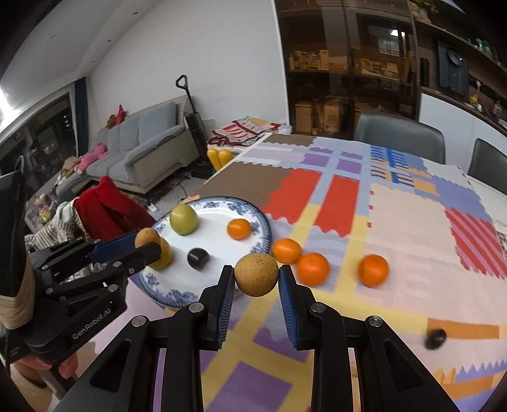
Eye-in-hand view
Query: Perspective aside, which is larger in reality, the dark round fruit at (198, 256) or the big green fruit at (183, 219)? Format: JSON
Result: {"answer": "big green fruit"}
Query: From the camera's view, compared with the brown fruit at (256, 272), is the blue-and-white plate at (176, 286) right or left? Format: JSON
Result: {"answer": "left"}
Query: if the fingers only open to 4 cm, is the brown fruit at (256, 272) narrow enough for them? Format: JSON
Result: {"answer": true}
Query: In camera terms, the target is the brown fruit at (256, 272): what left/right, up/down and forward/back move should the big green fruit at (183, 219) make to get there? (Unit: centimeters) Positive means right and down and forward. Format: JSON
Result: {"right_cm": 11.2, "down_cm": 2.9, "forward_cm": -18.1}
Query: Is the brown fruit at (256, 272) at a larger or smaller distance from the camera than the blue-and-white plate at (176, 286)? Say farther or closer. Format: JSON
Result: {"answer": "closer"}
